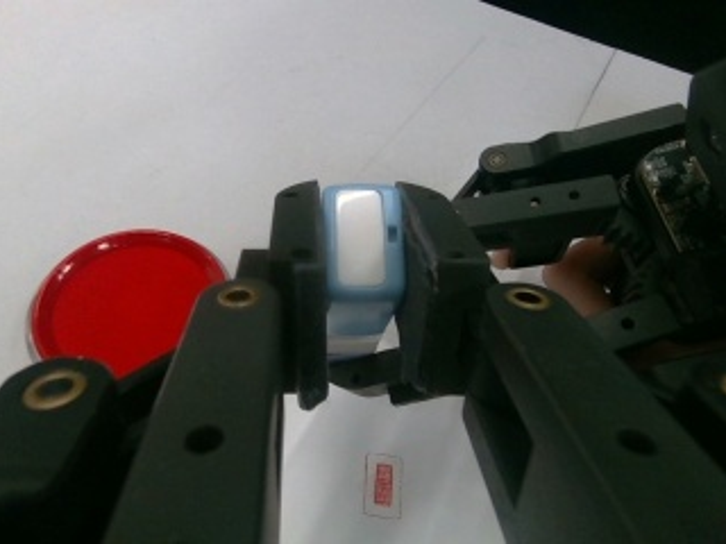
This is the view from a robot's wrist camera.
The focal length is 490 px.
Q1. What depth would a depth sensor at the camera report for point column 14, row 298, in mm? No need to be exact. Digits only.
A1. 195

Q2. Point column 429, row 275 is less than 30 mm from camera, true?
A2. No

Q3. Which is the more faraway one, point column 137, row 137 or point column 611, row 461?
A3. point column 137, row 137

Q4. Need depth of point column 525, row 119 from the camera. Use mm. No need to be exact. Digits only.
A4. 336

